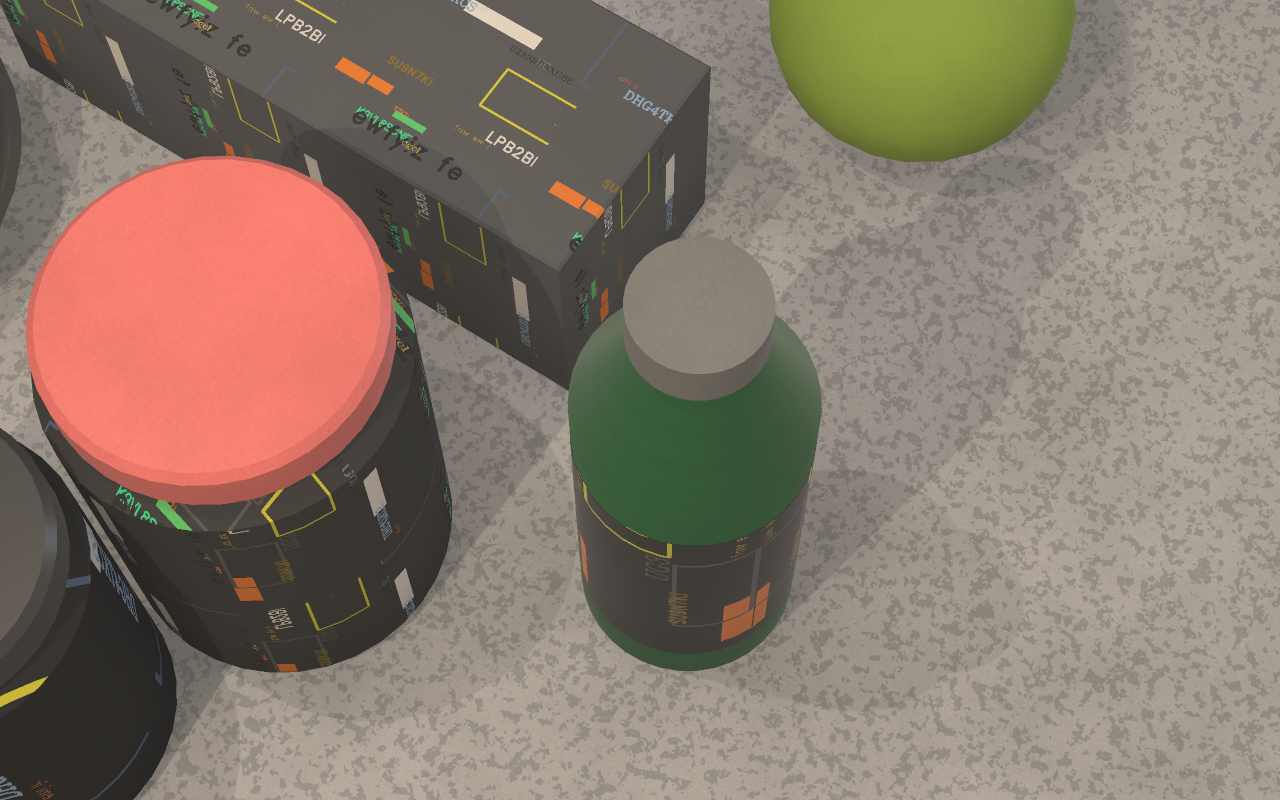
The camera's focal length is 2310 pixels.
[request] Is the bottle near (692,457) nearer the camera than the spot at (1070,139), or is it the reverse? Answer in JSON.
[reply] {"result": "bottle near (692,457)"}
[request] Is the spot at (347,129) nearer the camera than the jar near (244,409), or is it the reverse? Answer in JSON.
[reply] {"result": "jar near (244,409)"}
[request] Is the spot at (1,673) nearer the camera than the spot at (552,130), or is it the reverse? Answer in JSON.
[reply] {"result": "spot at (1,673)"}
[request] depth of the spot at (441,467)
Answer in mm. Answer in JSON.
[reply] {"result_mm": 569}
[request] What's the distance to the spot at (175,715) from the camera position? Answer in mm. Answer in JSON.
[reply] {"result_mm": 585}
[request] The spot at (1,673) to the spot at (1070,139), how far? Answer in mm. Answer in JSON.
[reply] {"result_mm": 334}
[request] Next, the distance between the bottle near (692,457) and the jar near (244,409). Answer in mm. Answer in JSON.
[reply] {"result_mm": 93}
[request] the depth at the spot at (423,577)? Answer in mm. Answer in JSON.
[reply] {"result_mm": 580}
